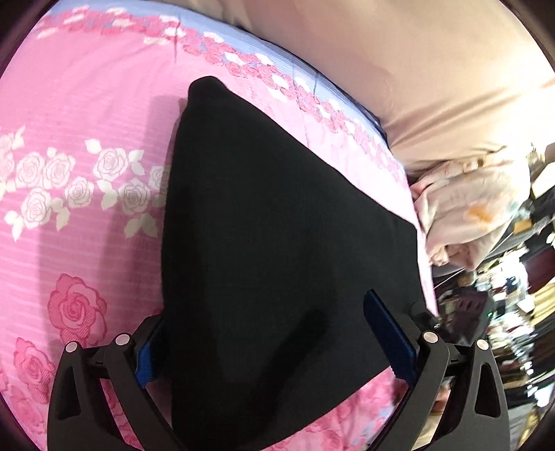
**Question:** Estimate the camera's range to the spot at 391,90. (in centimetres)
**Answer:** It's about 36.9cm away.

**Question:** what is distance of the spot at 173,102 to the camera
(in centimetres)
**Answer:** Its depth is about 14.3cm.

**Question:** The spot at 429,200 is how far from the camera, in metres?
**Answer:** It's 0.590m away.

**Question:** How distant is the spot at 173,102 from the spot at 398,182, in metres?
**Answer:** 0.605m or so.

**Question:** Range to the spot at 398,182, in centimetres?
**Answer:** About 55.5cm from the camera.

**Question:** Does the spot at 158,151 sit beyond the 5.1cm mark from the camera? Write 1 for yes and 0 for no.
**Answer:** 1

